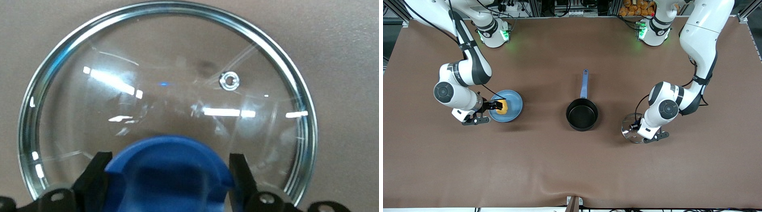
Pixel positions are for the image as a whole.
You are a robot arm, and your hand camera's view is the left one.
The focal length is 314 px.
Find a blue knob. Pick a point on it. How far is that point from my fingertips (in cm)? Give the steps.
Where the fingertips would meet: pixel (170, 179), depth ≈ 16.4 cm
Blue knob: pixel (165, 185), depth ≈ 14.6 cm
Forward = object depth - fingertip depth = 14.6 - 16.4 = -1.8 cm
Right of the fingertips ≈ -0.1 cm
Down from the fingertips ≈ -0.4 cm
Straight-line distance = √(forward² + right² + down²) = √((-1.8)² + (-0.1)² + (-0.4)²) = 1.8 cm
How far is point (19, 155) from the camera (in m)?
0.179
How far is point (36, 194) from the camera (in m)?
0.183
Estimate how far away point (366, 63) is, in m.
0.182
